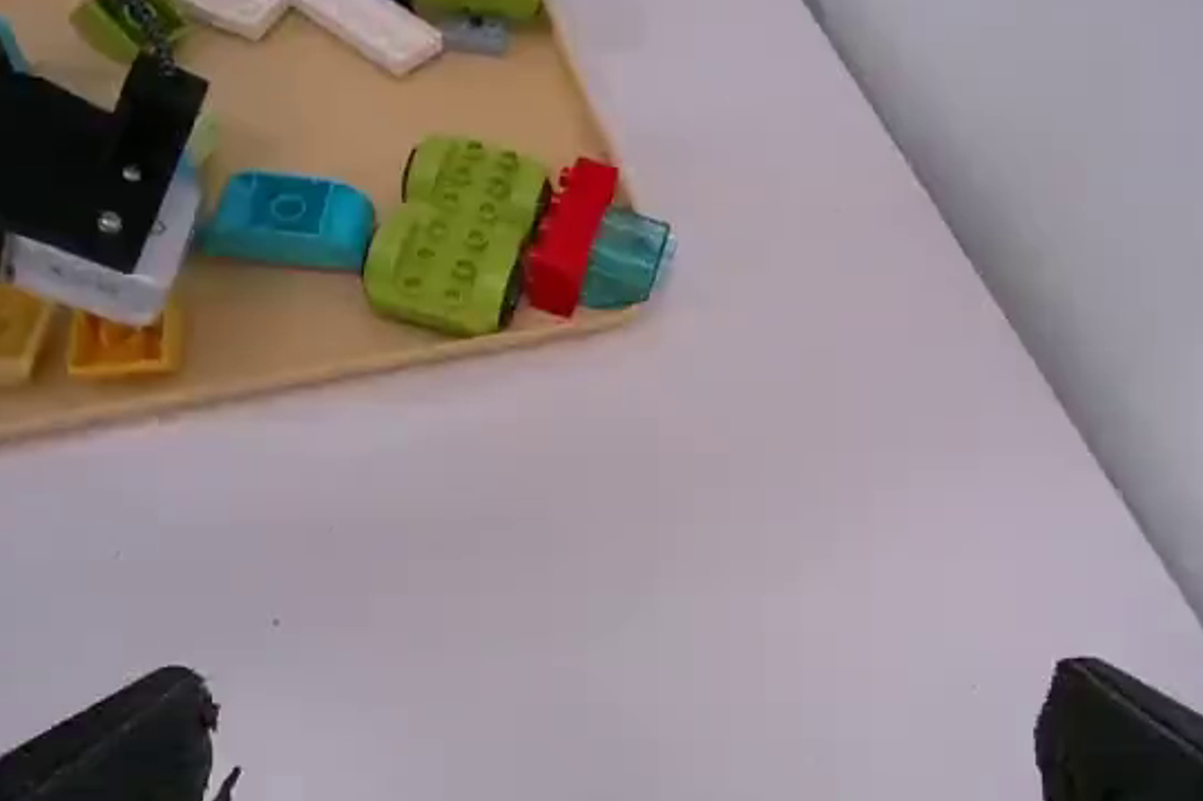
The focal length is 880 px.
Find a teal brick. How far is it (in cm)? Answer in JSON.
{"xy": [628, 257], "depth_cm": 36.5}
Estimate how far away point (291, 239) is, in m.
0.35
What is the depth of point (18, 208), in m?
0.24
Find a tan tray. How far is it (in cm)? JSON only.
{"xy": [313, 114], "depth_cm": 41.0}
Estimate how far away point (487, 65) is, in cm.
45.0
